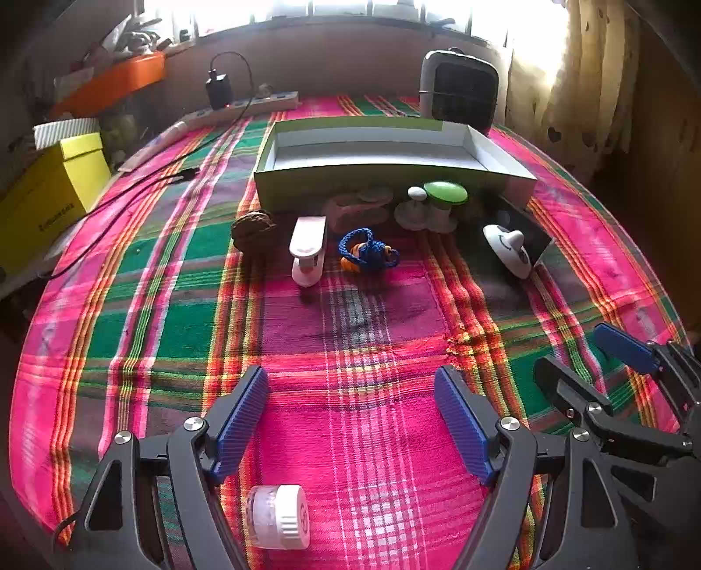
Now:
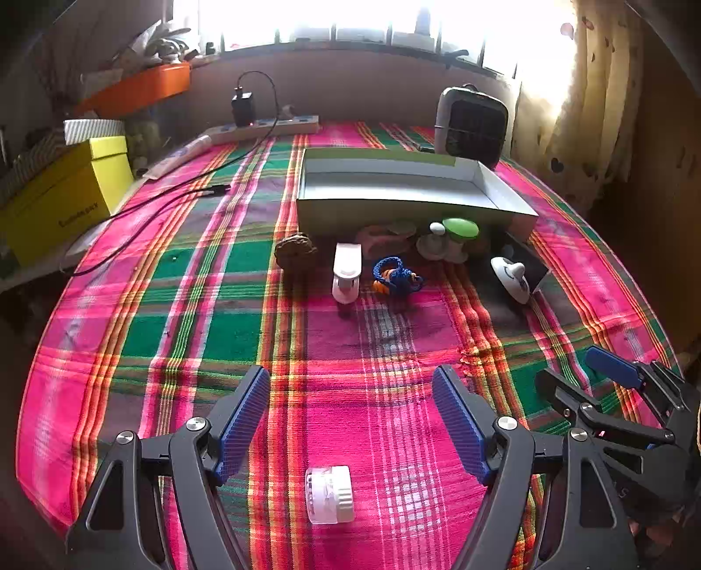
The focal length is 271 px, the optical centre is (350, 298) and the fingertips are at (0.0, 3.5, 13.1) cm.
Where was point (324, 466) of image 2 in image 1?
[273, 484]
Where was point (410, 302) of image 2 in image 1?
[384, 280]
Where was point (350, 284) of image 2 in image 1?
[313, 263]
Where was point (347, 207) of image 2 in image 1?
[311, 176]
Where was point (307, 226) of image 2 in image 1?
[268, 200]
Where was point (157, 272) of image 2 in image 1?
[122, 267]
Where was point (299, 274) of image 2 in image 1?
[258, 256]
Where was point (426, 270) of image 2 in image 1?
[405, 242]
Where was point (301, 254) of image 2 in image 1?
[256, 232]
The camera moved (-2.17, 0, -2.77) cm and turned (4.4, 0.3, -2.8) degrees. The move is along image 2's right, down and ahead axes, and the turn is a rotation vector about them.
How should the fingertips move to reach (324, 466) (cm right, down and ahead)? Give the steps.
In image 1: (273, 484)
Lens distortion: too large to triangulate
Estimated depth ≈ 11.4 cm
Right of the camera ≈ -1.3 cm
Down from the camera ≈ 8.2 cm
From the fingertips = (right, down, depth) − fingertips = (-1.3, 8.2, 11.4) − (0.0, 3.5, 13.1) = (-1.3, 4.7, -1.7) cm
Between the fingers? no
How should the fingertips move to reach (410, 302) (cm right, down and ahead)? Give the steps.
In image 1: (384, 280)
Lens distortion: small
With the camera's turn undone = (384, 280) rotated by (-4.4, -0.3, 2.8) degrees = (383, 302)
Parallax in x = 383 − 410 = -27 px
Pixels from centre = 383 − 350 = 33 px
Depth = (focal length × move right − pixels from centre × move ahead) ÷ parallax = (271 × (-2.17) − 33 × (-2.77)) ÷ (-27) = (-588.07 − (-91.41)) ÷ (-27) = -496.66 ÷ (-27) = 18.4 cm
Right of the camera = (x − centre x) × depth ÷ focal length = (410 − 350) × 18.4 ÷ 271 = 4.1 cm
Down from the camera = (y − centre y) × depth ÷ focal length = (302 − 298) × 18.4 ÷ 271 = 0.3 cm
From the fingertips = (right, down, depth) − fingertips = (4.1, 0.3, 18.4) − (0.0, 3.5, 13.1) = (4.1, -3.2, 5.3) cm
Between the fingers? no
